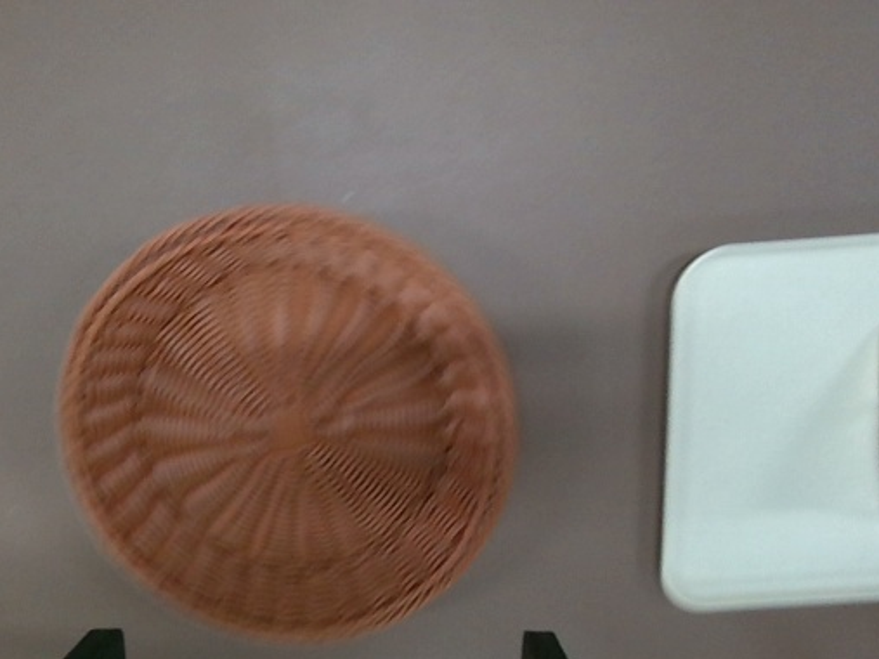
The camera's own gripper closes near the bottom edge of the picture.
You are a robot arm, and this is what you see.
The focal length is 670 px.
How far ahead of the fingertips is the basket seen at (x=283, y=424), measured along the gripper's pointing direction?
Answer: 0.317 m
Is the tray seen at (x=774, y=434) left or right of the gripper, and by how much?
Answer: right by 0.294 m
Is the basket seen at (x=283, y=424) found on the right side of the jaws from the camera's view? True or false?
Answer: false
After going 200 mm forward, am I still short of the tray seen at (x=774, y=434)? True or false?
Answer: true
